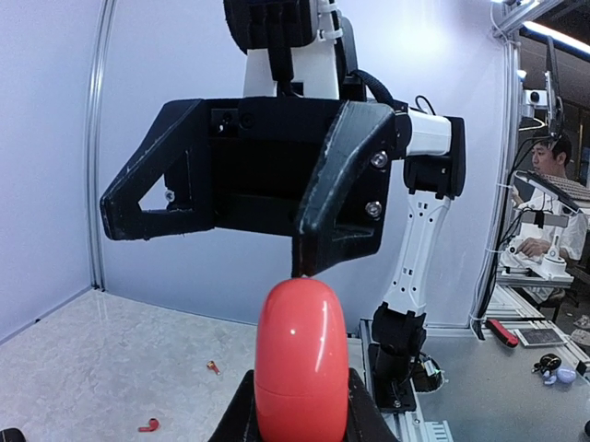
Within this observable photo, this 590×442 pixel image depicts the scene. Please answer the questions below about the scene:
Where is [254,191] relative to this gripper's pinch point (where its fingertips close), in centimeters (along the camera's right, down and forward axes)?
(-2.2, -6.6, 6.7)

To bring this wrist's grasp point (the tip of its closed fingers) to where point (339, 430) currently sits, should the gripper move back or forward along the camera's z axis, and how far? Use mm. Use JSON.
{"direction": "back", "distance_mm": 33}

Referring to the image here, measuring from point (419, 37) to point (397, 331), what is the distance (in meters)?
0.605

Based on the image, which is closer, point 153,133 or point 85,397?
point 153,133

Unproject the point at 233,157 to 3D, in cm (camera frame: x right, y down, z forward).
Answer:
(-3.1, -3.2, 15.7)

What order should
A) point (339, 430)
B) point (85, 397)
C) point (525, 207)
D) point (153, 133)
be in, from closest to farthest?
point (339, 430)
point (153, 133)
point (85, 397)
point (525, 207)

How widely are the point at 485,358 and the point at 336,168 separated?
693mm

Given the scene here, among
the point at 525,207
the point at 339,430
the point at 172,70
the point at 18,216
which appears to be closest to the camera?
the point at 339,430

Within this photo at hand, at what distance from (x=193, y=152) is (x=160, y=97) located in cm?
68.4

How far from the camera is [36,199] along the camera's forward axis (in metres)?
0.578

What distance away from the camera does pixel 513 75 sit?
1.875 ft

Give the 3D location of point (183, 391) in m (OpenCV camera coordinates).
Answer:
(-0.182, 0.277, 0.459)

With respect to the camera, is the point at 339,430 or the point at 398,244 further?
the point at 398,244

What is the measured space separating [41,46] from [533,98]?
1103 millimetres

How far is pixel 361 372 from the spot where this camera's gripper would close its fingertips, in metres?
0.531

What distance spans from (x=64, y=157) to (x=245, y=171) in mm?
749

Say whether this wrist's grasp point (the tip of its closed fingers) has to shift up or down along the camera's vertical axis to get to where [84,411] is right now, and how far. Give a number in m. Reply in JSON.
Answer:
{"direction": "down", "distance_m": 0.236}

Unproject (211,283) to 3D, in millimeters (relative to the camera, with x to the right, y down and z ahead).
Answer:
(-209, 152, 781)

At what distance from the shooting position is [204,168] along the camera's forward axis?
0.153 m

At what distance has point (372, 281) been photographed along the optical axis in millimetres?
734

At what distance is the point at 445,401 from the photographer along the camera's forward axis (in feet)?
1.503

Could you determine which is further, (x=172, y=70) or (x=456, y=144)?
(x=172, y=70)

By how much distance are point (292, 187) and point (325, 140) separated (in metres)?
0.053

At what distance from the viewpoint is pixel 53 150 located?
61.1 cm

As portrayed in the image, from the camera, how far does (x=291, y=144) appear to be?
148 millimetres

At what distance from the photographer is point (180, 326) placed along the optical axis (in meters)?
0.657

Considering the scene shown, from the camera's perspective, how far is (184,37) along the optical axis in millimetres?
666
